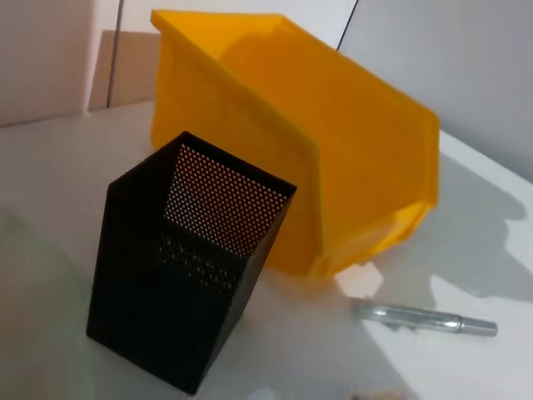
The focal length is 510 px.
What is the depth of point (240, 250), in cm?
30.5
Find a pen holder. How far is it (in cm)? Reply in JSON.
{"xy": [184, 282], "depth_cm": 23.6}
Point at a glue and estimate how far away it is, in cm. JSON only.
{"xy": [425, 318], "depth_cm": 36.0}
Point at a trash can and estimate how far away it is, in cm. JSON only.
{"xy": [309, 151], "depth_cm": 29.5}
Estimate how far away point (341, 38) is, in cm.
74.6
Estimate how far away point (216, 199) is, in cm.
29.3
